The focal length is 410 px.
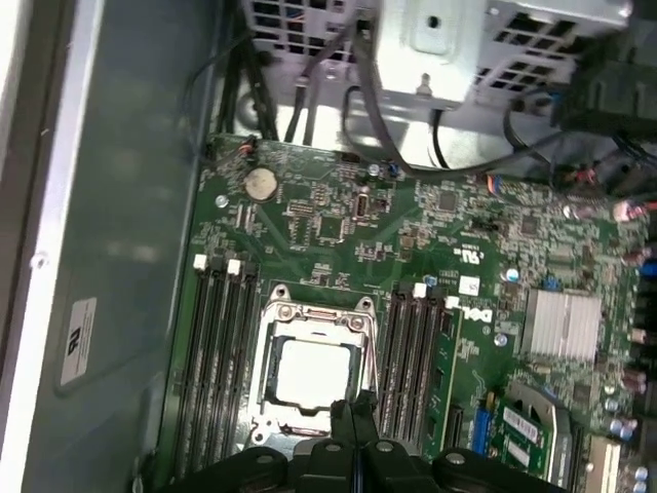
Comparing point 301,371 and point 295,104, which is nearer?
point 301,371

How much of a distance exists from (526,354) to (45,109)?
28.7 centimetres

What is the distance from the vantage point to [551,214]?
0.903ft

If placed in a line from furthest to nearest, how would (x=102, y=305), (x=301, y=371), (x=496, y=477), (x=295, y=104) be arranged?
(x=295, y=104) > (x=301, y=371) > (x=102, y=305) > (x=496, y=477)

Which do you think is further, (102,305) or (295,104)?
(295,104)

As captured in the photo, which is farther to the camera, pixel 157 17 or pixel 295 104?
pixel 295 104

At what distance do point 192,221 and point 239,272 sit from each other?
1.91 inches

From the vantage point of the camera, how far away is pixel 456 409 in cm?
26.1

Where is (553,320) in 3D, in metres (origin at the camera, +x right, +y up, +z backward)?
(0.147, -0.045, -0.262)

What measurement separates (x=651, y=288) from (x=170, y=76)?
0.321 metres

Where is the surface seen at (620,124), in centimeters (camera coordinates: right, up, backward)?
(15.3, 6.7, -21.0)

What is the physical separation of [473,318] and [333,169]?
13.6 cm

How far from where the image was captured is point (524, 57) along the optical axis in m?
0.238

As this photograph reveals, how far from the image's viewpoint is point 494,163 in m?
0.262

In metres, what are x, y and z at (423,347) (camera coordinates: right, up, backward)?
(0.063, -0.062, -0.264)

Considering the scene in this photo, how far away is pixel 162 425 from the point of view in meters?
0.259

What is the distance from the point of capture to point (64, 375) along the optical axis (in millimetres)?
143

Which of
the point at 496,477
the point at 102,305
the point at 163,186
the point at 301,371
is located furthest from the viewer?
the point at 301,371

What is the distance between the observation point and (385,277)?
0.269 metres

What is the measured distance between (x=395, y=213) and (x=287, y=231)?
72 mm

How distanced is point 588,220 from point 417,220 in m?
0.119

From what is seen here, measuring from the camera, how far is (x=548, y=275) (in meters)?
0.274

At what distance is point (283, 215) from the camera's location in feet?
0.875
